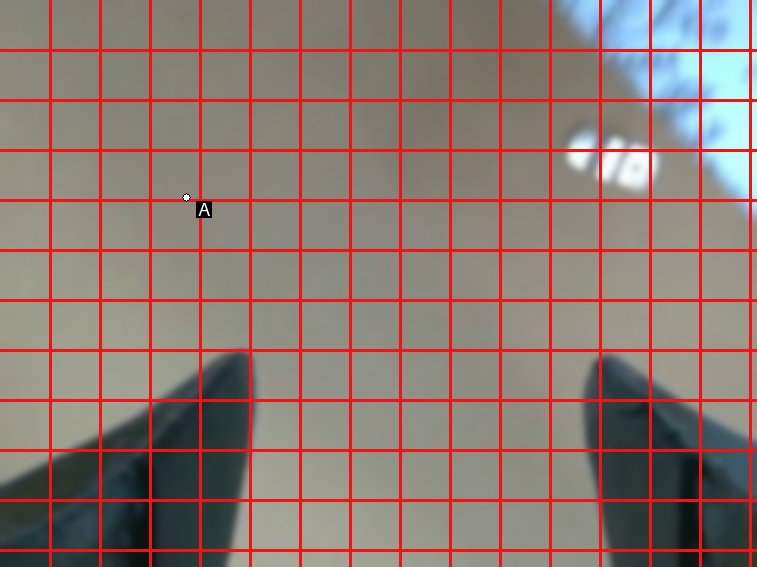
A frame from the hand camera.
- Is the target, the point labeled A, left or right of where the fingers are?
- left
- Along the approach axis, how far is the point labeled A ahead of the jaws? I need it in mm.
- about 73 mm
